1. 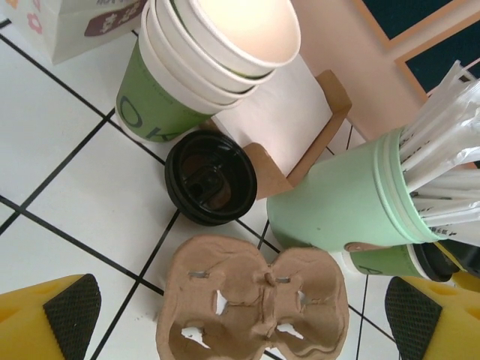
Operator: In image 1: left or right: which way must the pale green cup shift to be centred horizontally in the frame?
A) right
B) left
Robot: B) left
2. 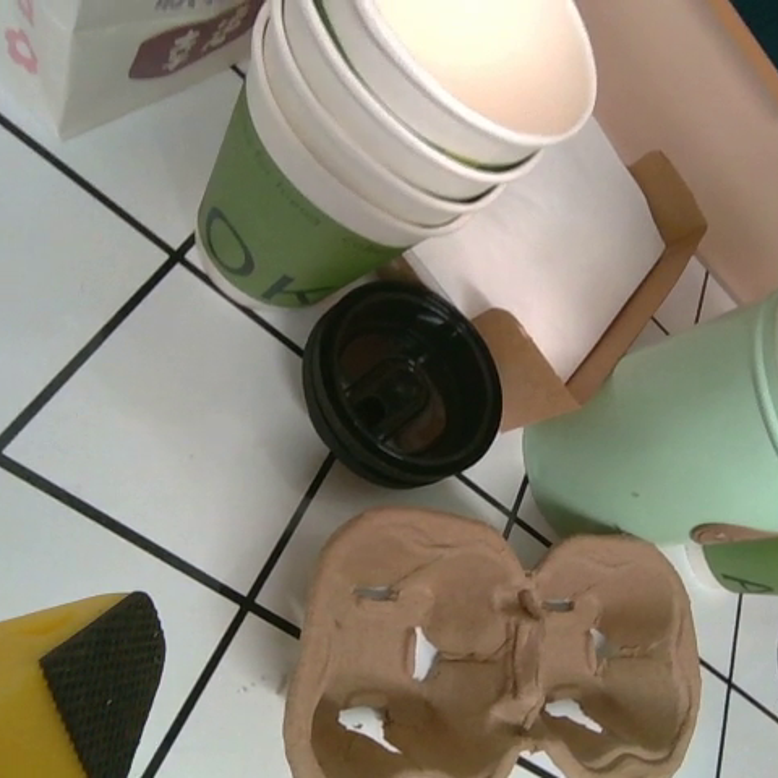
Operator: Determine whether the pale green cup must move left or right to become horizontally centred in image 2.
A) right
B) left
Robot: B) left
